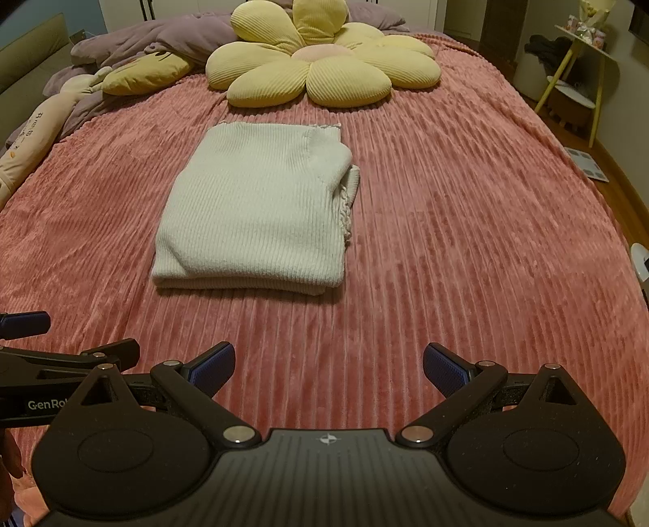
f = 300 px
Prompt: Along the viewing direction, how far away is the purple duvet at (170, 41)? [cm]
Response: About 57.3 cm.

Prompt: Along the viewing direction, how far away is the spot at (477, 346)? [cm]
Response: About 23.5 cm.

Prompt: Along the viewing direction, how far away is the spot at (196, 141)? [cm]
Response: About 45.1 cm.

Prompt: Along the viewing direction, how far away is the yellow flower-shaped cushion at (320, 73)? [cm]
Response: About 45.7 cm.

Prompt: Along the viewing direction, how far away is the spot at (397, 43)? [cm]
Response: About 51.9 cm.

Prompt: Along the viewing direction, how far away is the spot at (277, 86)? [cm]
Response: About 45.7 cm.

